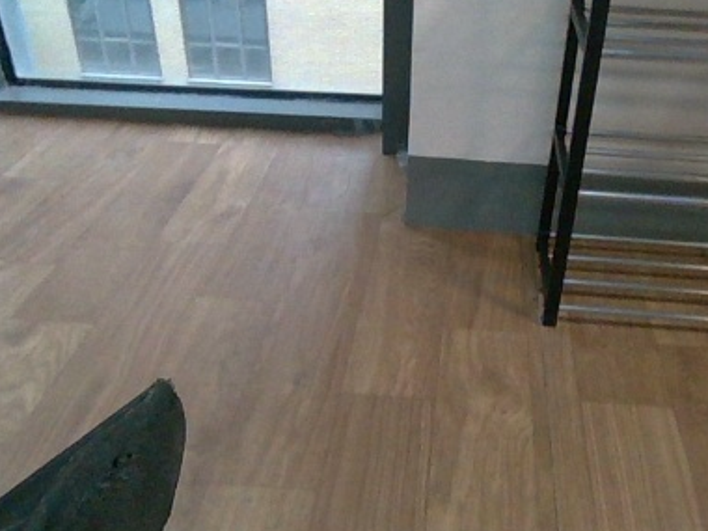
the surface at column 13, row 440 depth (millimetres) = 790
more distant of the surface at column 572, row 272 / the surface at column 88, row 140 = surface at column 88, row 140
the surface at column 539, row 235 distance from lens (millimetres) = 1084
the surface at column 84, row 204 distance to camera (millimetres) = 1232
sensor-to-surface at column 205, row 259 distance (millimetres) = 1073
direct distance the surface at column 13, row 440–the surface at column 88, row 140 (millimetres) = 804
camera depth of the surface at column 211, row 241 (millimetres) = 1119
